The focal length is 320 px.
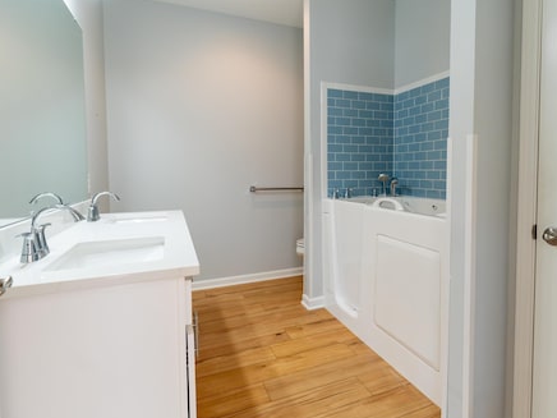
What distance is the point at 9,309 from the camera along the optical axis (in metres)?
0.88

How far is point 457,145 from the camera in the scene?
1148 millimetres

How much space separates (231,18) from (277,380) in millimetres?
2994

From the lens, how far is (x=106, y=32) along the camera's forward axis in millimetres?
2717

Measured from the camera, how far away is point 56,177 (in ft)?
5.21

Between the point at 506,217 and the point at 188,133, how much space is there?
8.53 ft

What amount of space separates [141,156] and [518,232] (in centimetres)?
280

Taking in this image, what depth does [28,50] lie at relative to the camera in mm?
1314

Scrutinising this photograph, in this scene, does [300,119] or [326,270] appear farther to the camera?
[300,119]

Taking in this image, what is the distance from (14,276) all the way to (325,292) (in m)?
2.06

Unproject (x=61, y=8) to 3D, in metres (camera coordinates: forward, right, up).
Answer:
(1.65, -1.06, 1.00)

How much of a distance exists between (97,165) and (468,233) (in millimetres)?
2416

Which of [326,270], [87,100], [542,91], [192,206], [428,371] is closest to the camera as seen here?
[542,91]

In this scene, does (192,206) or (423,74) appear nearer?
(423,74)

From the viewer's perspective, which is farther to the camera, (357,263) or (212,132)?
(212,132)

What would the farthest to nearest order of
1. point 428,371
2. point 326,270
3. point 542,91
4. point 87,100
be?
point 326,270 > point 87,100 > point 428,371 > point 542,91

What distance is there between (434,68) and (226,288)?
264 cm

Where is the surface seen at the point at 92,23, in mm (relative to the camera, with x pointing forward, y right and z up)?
(2355, -1302, 1334)

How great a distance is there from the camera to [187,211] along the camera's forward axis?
305 cm

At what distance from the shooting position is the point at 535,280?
111 centimetres

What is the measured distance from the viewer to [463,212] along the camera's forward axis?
1.15 m

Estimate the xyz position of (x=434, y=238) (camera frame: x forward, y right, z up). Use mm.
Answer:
(1410, 740, -135)

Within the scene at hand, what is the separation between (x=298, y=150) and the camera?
10.8 ft
